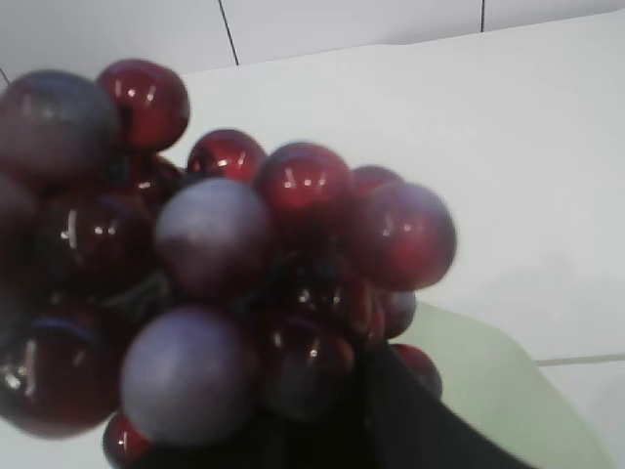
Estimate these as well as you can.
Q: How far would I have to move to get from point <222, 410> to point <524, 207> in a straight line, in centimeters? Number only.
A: 42.8
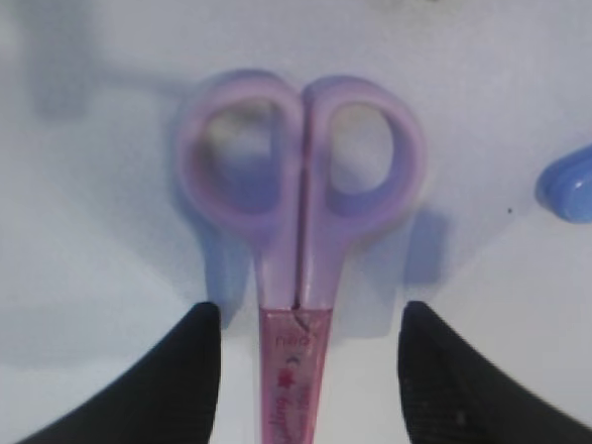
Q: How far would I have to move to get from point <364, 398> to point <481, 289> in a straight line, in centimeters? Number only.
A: 4.7
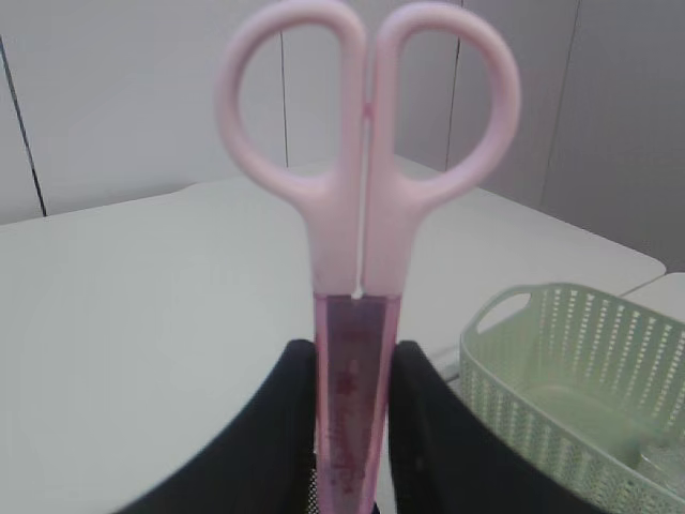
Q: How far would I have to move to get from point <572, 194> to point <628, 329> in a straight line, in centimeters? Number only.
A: 94.9
